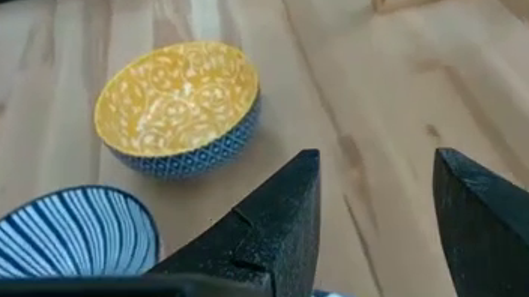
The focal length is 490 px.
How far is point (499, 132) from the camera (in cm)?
38.2
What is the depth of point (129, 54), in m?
0.494
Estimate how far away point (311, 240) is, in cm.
8.4
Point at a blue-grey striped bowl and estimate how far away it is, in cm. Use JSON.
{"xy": [81, 234], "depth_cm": 30.4}
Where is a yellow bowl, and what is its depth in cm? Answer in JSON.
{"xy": [175, 101], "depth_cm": 40.7}
